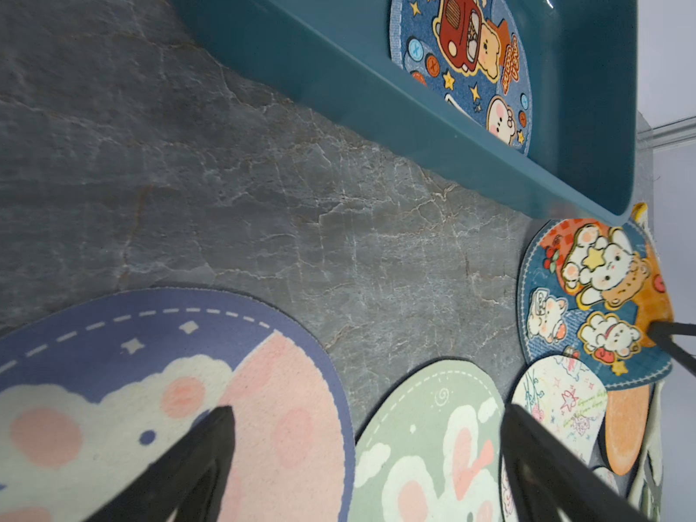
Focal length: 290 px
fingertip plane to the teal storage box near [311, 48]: 5.6 centimetres.
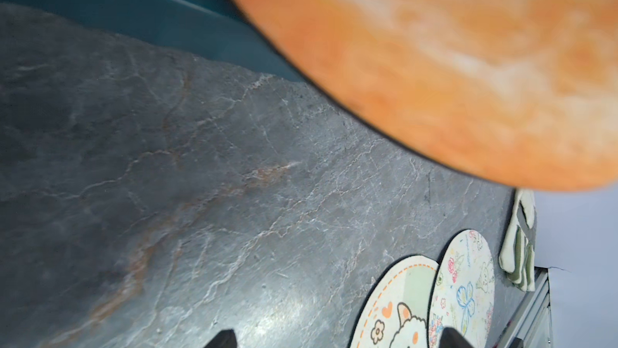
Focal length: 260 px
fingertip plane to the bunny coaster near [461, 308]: 15.5 centimetres.
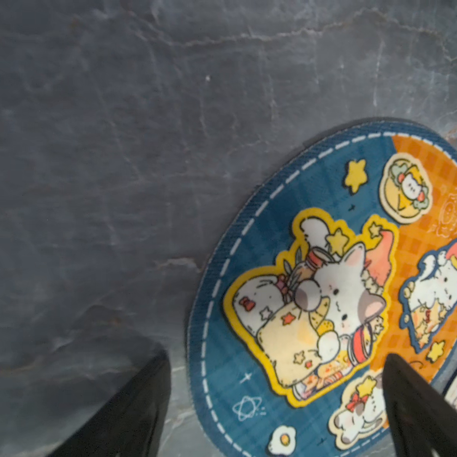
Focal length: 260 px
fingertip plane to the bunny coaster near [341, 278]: 2.8 centimetres.
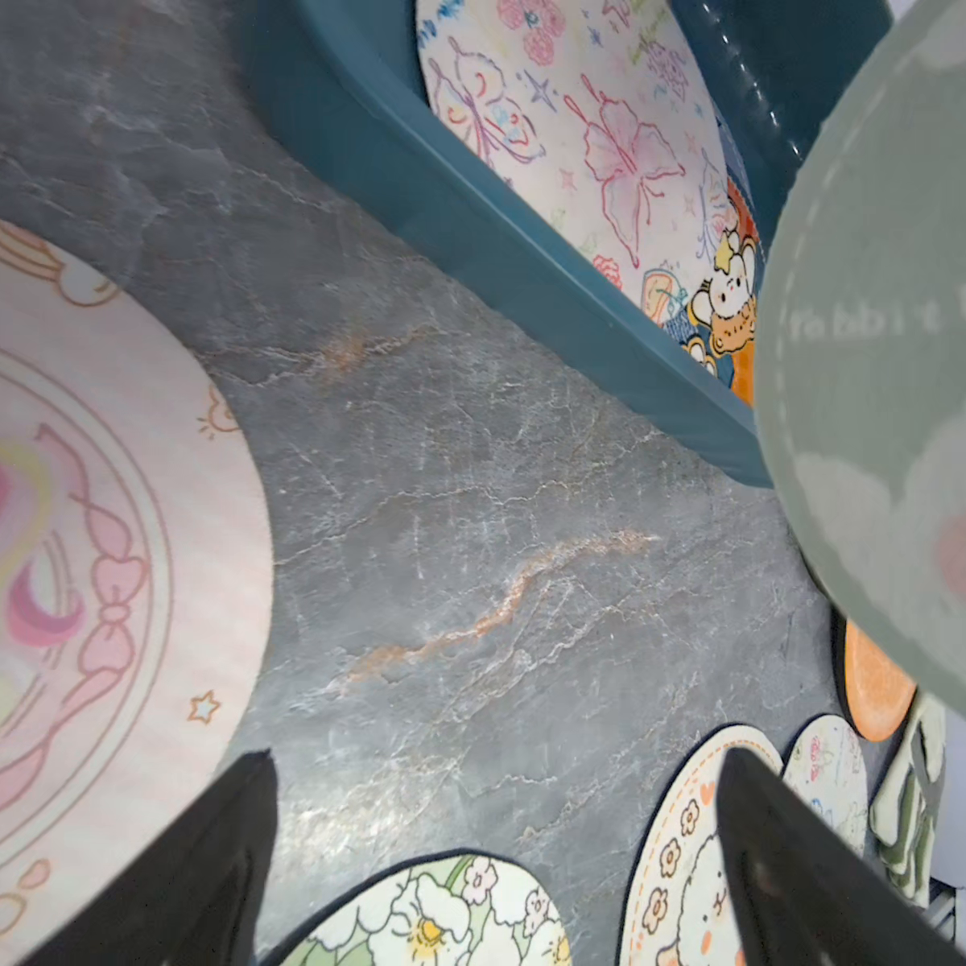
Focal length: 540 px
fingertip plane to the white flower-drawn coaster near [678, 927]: 9.5 centimetres.
